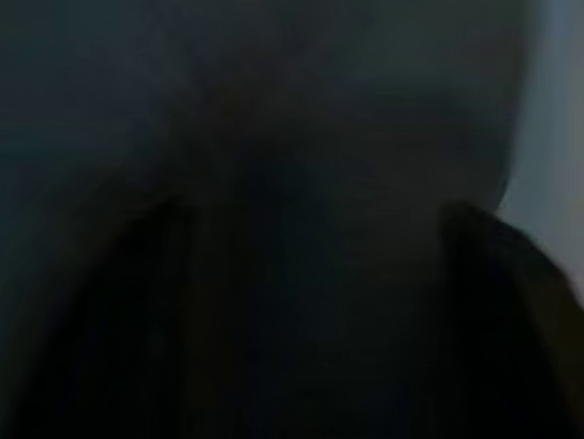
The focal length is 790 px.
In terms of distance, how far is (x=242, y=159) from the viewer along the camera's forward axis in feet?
0.354

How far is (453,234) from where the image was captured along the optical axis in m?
0.107

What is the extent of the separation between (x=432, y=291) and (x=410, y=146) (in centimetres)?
2.2

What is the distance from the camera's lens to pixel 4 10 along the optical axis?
10.4 cm

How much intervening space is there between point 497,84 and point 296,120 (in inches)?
1.39

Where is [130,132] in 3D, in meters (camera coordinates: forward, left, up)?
(0.103, 0.022, 0.012)

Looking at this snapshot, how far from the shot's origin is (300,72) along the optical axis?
0.370ft

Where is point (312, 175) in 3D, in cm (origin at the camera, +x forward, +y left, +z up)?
(10.9, -0.3, 0.6)

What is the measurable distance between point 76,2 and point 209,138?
0.027 metres

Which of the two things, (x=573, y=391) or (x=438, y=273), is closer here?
(x=573, y=391)

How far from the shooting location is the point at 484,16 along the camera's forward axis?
0.415 feet

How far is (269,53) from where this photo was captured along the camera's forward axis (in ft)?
0.370

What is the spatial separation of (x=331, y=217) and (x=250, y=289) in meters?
0.015

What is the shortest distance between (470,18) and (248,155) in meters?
0.046

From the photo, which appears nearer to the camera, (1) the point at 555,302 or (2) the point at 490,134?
(1) the point at 555,302

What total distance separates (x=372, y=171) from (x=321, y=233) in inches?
0.47

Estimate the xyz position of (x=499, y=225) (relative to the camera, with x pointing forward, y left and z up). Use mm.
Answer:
(104, -27, 0)

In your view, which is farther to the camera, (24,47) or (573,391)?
(24,47)

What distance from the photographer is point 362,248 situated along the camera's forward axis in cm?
10.6

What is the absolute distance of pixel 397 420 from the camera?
3.85 inches

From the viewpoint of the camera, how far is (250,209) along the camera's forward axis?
0.107 metres
